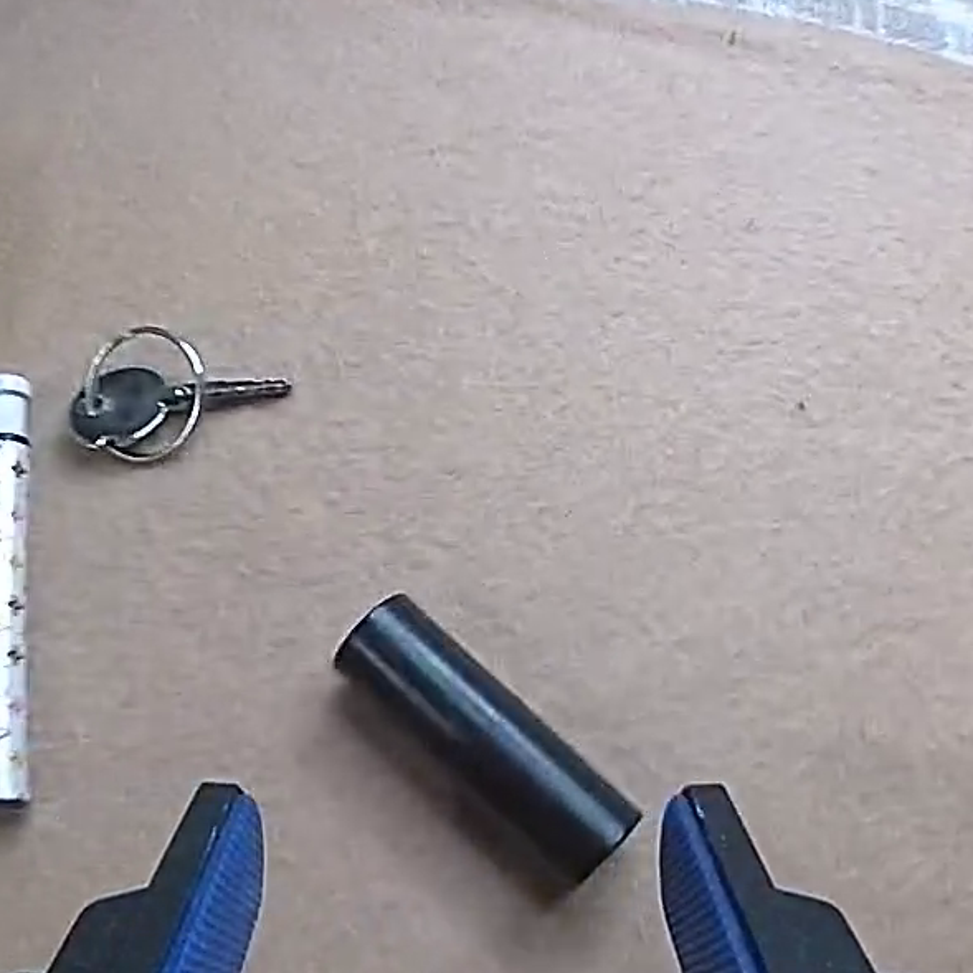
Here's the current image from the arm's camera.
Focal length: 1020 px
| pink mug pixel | Not in this picture. |
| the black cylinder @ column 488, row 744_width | 0.6in. |
